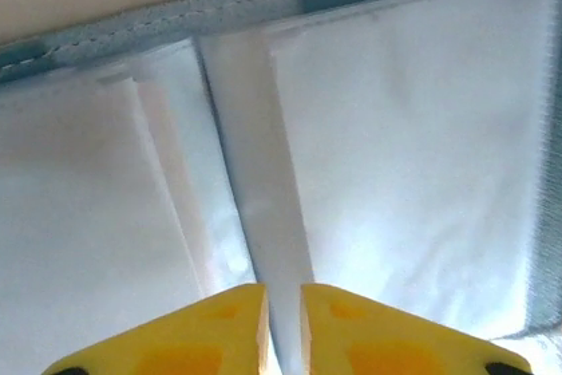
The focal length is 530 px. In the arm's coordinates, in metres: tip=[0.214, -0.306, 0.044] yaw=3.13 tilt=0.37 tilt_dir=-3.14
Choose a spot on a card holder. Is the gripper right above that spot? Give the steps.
Card holder: pixel (372, 130)
Going straight down, the gripper lands at: (248, 240)
Error right in the picture ≈ 0.028 m
Error up in the picture ≈ 0.021 m
Picture right, in the arm's axes = (cos(yaw), sin(yaw)) = (cos(3.13), sin(3.13)) = (-1.000, 0.012)
Picture up, in the arm's axes = (-sin(yaw), cos(yaw)) = (-0.012, -1.000)
Move = error right × picture right + error up × picture up = 0.028 × (-1.000, 0.012) + 0.021 × (-0.012, -1.000) = (-0.028, -0.021) m
Target = tip + move = (0.214, -0.306) + (-0.028, -0.021) = (0.186, -0.327) m
Length of the move = √((-0.028)² + (-0.021)²) = 0.035 m
Lined up (within 0.02 m)? 0.035 ≥ 0.02, so no
